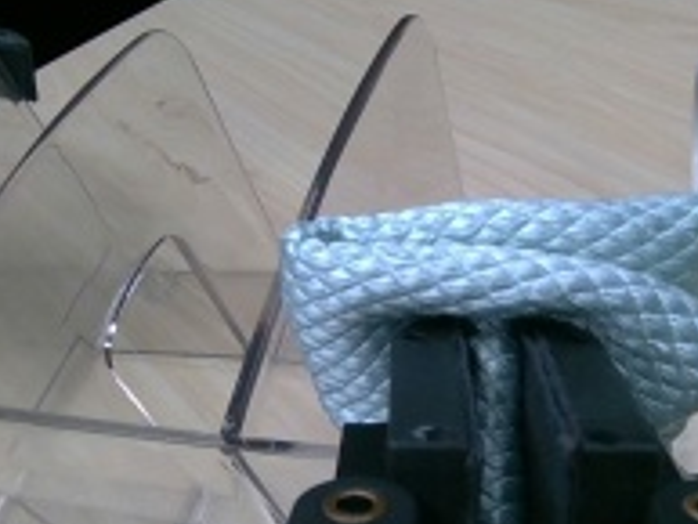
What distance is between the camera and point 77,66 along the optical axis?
20.81 inches

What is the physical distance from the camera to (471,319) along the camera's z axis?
0.306 feet

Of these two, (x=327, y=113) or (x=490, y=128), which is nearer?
(x=490, y=128)

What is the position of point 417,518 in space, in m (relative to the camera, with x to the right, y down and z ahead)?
(0.006, 0.022, 0.066)

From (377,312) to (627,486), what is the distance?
3.6 centimetres

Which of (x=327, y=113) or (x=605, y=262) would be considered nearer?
(x=605, y=262)

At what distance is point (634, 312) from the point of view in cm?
8.7

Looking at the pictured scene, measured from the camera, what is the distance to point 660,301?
0.088 meters

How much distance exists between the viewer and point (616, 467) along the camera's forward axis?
0.067 metres

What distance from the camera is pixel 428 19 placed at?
1.534ft

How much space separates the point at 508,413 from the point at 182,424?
8.86 inches

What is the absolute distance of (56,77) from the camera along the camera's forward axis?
0.527 m

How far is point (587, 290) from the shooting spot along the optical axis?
8.7 cm

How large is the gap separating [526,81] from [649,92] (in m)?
0.062

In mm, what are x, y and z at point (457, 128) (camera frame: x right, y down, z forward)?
(54, -65, 386)

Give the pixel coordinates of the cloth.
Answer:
[551,272]

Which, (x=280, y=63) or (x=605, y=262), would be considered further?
(x=280, y=63)
